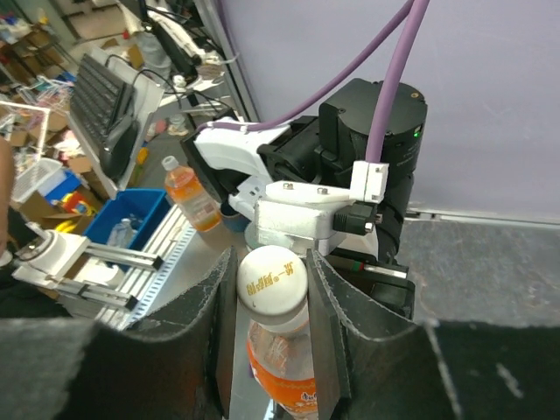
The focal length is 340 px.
The camera sees the surface at (167,240) at a depth of 88.1 cm.
The surface at (54,248) has a depth from the camera of 86.4 cm.
In this image, the depth of the surface at (291,160) is roughly 31.1 cm.
